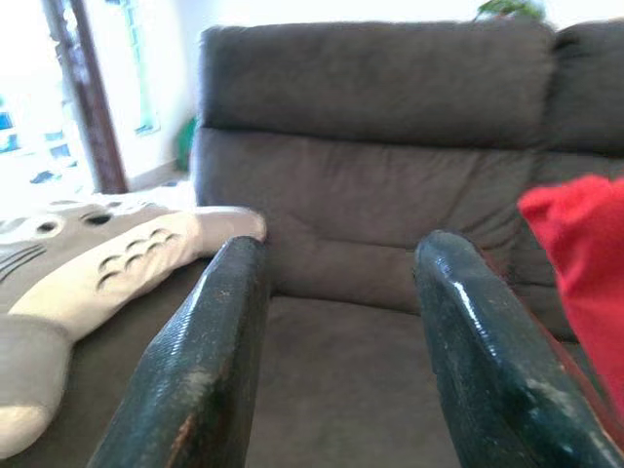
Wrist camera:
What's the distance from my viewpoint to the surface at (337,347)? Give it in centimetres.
64.7 centimetres
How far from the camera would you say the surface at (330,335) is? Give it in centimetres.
68.4 centimetres
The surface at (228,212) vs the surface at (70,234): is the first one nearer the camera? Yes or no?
no
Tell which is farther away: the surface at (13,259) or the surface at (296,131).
the surface at (296,131)
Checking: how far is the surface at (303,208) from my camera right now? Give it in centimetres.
78.2 centimetres
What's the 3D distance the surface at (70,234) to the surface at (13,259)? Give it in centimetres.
7.1 centimetres
